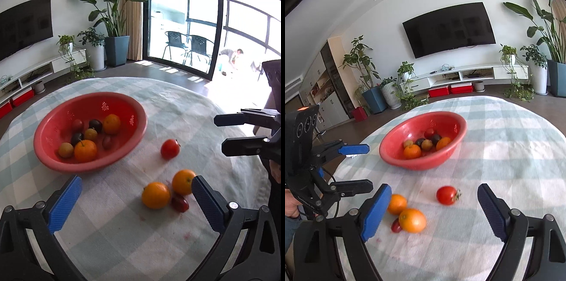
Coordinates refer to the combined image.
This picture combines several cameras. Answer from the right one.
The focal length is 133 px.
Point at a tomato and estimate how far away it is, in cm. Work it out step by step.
Location: (446, 195)
Edges: (442, 205), (452, 186)
Span in the image = √((452 - 442)² + (205 - 186)²) = 21 px
Actual span ≈ 3.2 cm
Distance from the camera = focal length · actual span / span in the image = 133 · 3.2 / 21 = 20.3 cm
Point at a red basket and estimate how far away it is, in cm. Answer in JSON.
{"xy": [455, 125], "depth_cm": 29.9}
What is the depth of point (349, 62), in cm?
189.6
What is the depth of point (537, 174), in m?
0.176
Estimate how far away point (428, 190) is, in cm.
23.1
